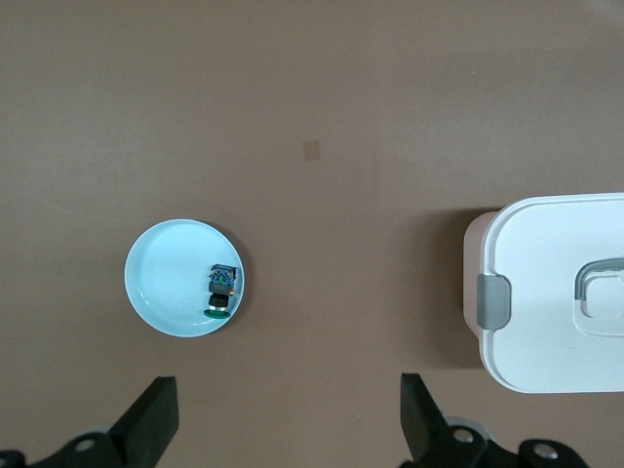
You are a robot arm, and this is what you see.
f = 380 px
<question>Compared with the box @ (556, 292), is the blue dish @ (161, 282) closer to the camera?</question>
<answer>No.</answer>
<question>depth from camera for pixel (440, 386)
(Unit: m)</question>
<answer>Close to 0.608 m.</answer>
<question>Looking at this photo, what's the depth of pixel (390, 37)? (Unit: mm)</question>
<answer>547 mm.</answer>
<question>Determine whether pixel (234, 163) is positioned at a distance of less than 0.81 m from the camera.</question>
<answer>Yes.</answer>
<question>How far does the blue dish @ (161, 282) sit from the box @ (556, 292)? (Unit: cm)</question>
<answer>Approximately 54.4 cm.</answer>
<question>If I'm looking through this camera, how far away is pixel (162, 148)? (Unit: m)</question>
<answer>It's roughly 0.569 m from the lens.</answer>
